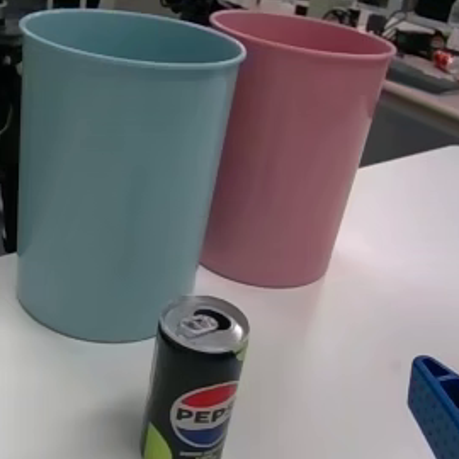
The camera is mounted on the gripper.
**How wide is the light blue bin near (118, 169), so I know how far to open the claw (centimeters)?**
~14.5 centimetres

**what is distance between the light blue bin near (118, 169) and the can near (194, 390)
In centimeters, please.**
~15.6 centimetres

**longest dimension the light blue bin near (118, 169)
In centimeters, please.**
~26.9 centimetres

